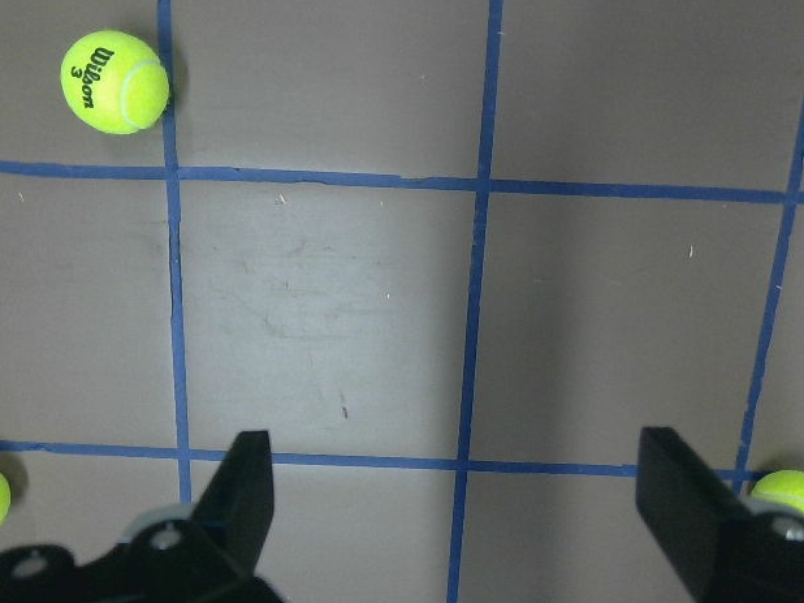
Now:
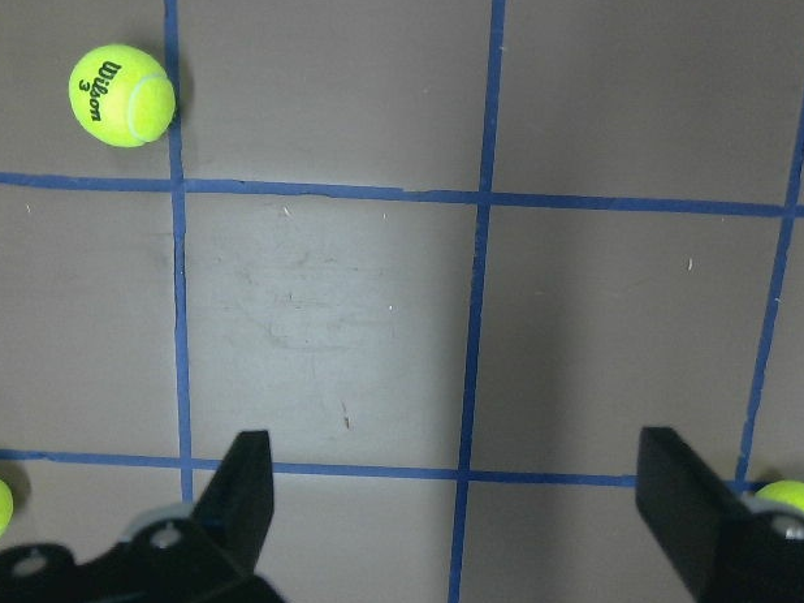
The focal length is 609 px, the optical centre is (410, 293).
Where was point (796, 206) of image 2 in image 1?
[799, 192]
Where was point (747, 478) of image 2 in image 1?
[747, 468]
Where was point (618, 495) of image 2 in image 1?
[618, 485]
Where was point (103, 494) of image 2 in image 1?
[100, 485]
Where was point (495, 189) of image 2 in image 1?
[493, 176]
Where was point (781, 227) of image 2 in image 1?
[783, 214]
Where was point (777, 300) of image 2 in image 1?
[778, 288]
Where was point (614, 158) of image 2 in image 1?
[614, 144]
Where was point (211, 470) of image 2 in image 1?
[210, 465]
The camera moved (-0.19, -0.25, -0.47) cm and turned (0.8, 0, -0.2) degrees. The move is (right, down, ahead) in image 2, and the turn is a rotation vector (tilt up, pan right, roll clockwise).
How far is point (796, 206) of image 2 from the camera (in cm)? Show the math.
Match in image 1: (799, 192)
Lens distortion: small
Without the rotation = (799, 192) rotated by (-0.8, 0, 0.2) degrees = (798, 202)
Shift in y = 202 - 206 = -4 px, too small to triangulate
Depth by eye: about 47.9 cm
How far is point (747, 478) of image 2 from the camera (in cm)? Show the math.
Match in image 1: (747, 468)
Lens distortion: small
Without the rotation = (747, 468) rotated by (-0.8, 0, 0.2) degrees = (748, 478)
Shift in x = 748 - 747 = 1 px, too small to triangulate
Depth by eye: about 53.0 cm
